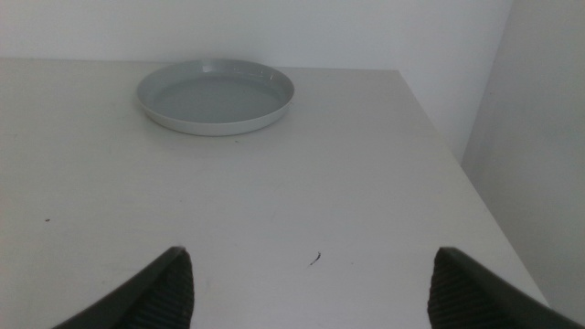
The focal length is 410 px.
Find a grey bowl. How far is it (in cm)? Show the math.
Location: (207, 97)
Edges: (137, 97), (292, 97)
Size in the image = 292 − 137 = 155 px
Actual size ≈ 18.2 cm
Depth = focal length × actual size / size in the image = 410 × 18.2 / 155 = 48.1 cm
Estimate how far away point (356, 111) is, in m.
0.514
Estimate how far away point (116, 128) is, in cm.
45.2
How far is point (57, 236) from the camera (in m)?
0.318
